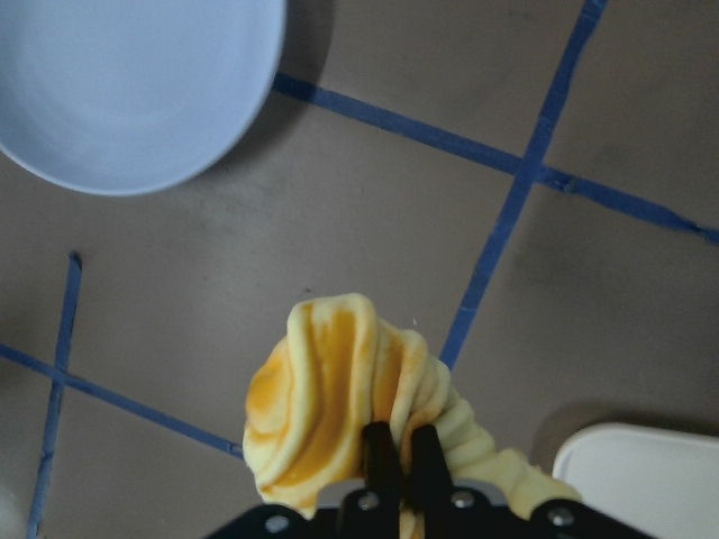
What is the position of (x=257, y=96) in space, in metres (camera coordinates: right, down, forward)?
(-0.054, -0.092, 0.274)

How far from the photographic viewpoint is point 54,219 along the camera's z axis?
1.084 feet

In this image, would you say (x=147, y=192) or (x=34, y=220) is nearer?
(x=147, y=192)

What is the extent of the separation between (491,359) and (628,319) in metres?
0.076

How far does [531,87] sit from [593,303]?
120mm

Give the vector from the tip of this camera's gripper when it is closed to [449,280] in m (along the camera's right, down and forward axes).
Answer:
(0.038, -0.053, 0.134)

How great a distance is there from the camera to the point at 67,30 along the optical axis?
0.296 meters

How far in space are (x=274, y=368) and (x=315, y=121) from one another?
16.3 cm

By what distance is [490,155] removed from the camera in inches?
10.75

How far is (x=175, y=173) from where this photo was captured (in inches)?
11.67

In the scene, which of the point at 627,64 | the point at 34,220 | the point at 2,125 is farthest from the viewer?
the point at 34,220

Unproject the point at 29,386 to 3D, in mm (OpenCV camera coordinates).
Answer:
(-235, 82, 368)

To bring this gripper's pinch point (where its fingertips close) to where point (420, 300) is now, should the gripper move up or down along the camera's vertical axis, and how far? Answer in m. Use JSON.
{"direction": "up", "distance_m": 0.041}

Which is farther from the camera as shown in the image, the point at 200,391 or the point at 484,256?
the point at 200,391

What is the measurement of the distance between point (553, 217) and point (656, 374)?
10.6cm

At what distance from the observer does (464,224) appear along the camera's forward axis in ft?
0.935

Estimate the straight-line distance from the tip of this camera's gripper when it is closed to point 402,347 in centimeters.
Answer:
3.4

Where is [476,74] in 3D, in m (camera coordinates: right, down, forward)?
(0.059, -0.100, 0.264)

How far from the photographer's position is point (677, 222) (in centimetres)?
26.5

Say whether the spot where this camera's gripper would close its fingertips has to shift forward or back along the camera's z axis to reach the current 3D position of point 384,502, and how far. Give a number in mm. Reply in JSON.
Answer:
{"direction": "back", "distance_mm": 47}

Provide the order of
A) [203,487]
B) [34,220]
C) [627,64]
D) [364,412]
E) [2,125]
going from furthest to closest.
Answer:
[203,487]
[34,220]
[2,125]
[627,64]
[364,412]

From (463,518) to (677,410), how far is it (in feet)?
0.797

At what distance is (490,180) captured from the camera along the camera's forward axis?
0.907 feet

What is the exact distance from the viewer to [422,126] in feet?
0.904

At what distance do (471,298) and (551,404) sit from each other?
0.079 meters

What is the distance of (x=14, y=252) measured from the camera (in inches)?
13.47

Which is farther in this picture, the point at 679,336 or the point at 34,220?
the point at 34,220
